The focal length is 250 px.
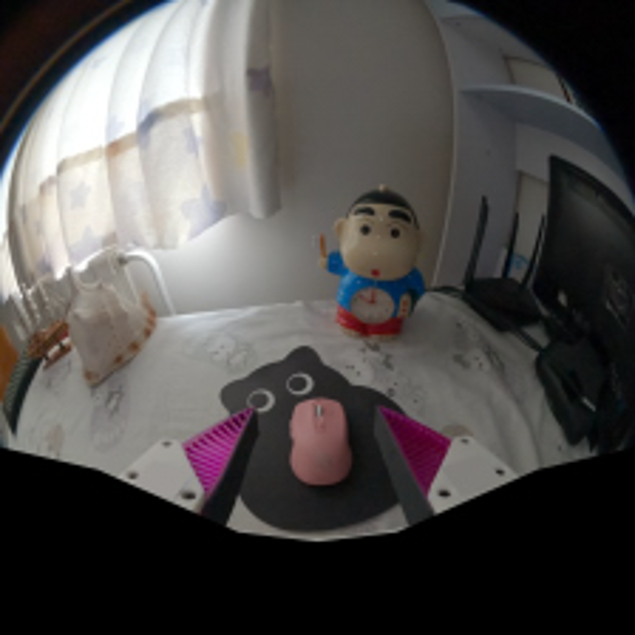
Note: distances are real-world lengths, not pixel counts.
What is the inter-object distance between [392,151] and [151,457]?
67.4cm

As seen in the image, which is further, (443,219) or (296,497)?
(443,219)

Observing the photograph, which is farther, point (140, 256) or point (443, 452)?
point (140, 256)

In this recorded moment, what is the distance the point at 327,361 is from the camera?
0.36 meters

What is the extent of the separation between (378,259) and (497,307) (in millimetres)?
336

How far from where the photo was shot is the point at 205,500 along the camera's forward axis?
0.06 metres

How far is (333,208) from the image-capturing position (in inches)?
22.78

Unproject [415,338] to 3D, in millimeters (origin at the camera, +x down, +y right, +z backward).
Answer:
(37, 164, -394)

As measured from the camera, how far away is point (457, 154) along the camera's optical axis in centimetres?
46.2

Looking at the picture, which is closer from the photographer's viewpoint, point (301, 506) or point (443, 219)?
point (301, 506)

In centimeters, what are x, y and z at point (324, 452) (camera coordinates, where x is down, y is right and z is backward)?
(13.4, 0.7, -21.8)

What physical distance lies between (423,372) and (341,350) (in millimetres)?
130

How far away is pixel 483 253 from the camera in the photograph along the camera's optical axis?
662 millimetres

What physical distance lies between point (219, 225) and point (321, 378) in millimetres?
472

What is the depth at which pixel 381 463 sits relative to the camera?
237 mm

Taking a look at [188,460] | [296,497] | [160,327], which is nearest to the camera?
[188,460]

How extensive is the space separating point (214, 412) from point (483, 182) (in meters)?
0.83

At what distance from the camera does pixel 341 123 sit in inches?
17.33

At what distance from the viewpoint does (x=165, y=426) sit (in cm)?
26.1

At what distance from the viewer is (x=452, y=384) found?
319mm

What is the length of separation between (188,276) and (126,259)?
208mm

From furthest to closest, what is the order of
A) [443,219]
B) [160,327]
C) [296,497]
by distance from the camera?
1. [443,219]
2. [160,327]
3. [296,497]

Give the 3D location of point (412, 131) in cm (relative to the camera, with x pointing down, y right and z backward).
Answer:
(-45.9, 23.6, -45.1)
